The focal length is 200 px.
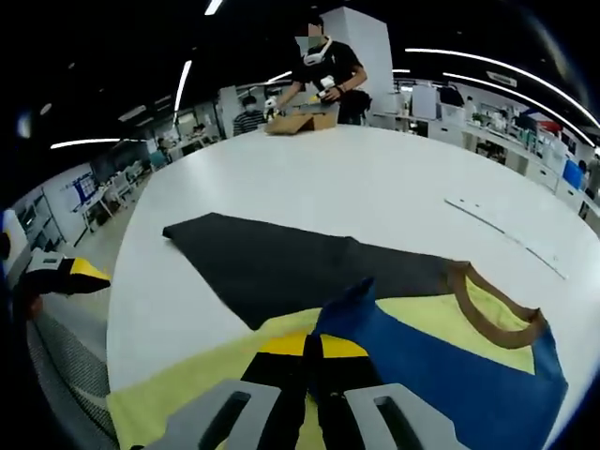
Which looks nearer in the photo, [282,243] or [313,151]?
[282,243]

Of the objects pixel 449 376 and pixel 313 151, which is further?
pixel 313 151

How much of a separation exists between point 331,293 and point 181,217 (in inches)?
14.23

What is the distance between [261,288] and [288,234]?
0.297 ft

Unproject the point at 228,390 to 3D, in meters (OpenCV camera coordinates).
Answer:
(-0.027, 0.051, 0.050)

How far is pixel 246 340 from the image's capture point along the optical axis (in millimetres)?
139

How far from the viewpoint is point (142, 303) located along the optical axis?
0.193 metres

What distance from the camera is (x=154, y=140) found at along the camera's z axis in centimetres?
403.8

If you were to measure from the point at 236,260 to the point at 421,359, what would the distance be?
0.224m

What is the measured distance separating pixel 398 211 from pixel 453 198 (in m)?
0.137

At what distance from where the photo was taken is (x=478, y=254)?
0.186 m

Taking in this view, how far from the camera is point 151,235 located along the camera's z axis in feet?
1.094

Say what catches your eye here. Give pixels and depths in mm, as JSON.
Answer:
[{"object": "shirt", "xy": [440, 327], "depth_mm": 130}, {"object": "white bench", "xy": [375, 188], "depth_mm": 339}]

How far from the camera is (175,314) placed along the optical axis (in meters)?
0.178

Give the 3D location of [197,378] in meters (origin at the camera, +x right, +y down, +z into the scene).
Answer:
(-0.090, 0.112, 0.115)

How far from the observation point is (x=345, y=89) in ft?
3.272

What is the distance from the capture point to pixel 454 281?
164mm

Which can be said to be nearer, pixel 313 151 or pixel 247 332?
pixel 247 332
